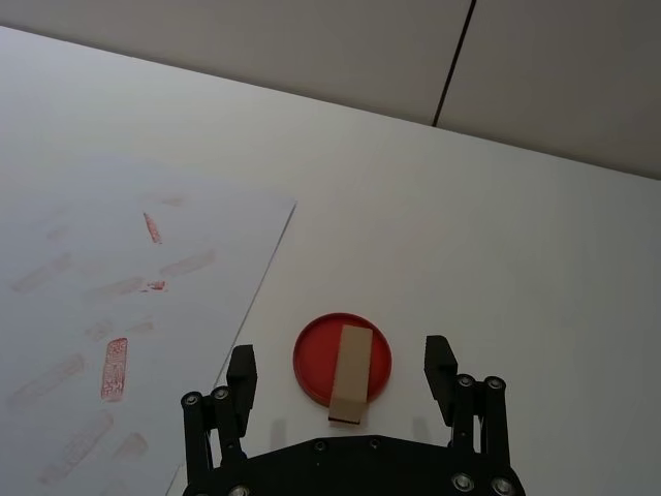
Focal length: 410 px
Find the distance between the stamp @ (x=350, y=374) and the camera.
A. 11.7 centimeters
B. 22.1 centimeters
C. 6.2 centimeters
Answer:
B
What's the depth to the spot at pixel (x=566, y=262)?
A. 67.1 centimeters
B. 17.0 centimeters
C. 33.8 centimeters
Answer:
C
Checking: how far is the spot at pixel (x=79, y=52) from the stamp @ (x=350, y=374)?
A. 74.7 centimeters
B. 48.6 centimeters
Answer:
B
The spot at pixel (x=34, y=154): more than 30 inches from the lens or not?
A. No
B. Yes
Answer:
A
